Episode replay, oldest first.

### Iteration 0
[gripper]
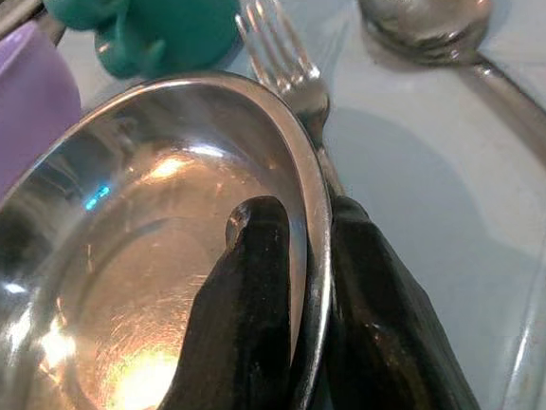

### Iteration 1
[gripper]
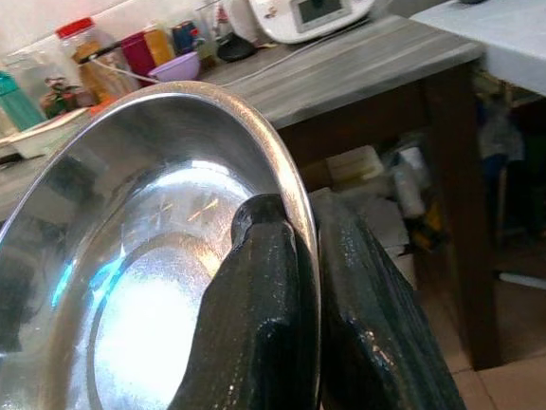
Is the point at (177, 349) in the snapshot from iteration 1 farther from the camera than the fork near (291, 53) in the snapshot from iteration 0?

No

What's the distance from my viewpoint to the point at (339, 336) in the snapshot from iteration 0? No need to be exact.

6 centimeters

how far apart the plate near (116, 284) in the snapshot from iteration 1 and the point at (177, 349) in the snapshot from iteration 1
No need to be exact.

5 centimeters

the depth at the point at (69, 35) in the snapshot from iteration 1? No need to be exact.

102 centimeters

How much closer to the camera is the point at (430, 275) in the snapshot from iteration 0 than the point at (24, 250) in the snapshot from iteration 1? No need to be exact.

8 centimeters

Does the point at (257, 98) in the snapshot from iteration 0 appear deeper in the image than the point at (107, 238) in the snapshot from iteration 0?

No

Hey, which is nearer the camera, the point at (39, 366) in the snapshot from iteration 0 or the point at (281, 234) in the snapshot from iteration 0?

The point at (281, 234) in the snapshot from iteration 0

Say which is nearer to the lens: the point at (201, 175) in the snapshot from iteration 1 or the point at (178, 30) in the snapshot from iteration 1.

The point at (201, 175) in the snapshot from iteration 1

